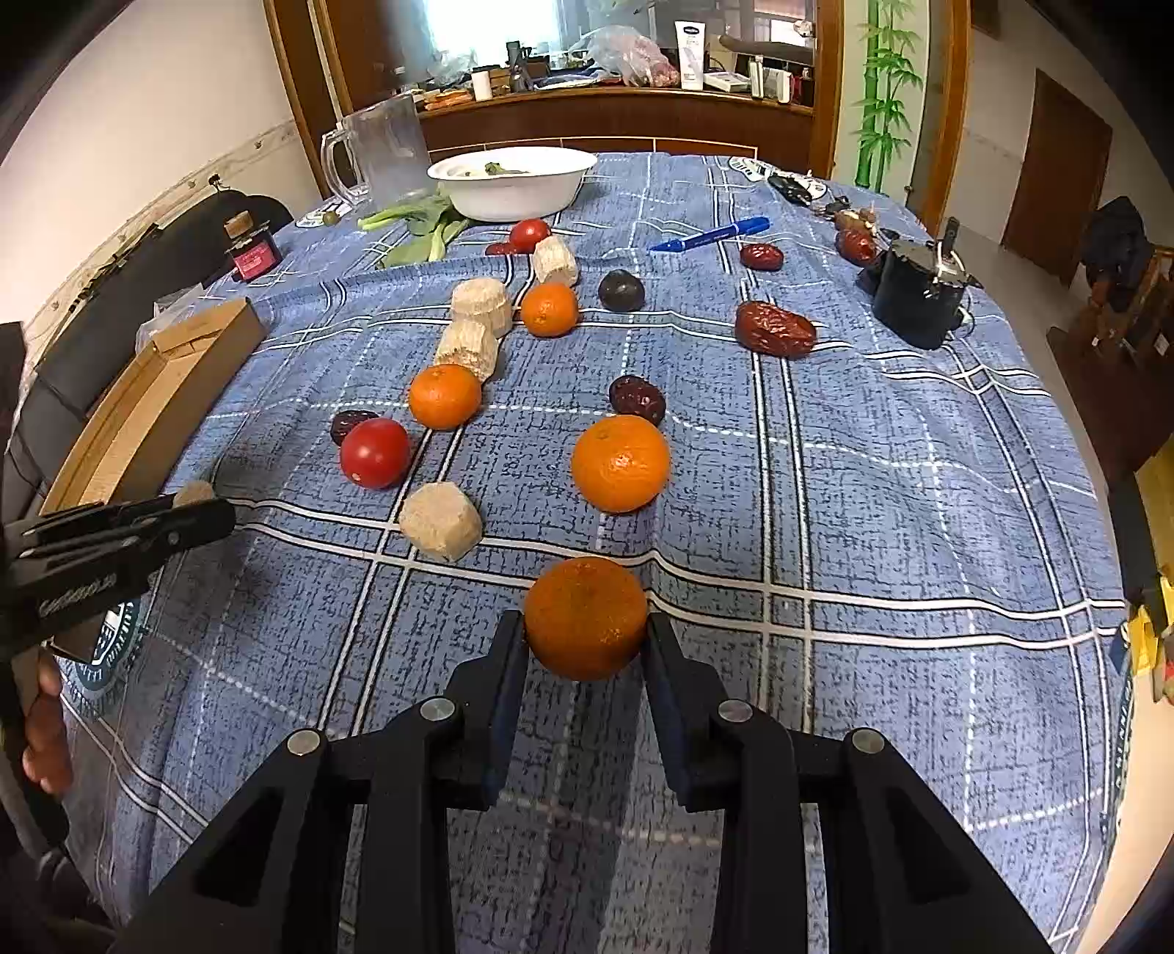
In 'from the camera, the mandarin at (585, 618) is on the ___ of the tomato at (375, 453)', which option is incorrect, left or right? left
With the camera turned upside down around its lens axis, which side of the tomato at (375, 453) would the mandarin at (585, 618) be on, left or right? left
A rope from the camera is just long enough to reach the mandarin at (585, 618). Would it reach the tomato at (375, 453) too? no
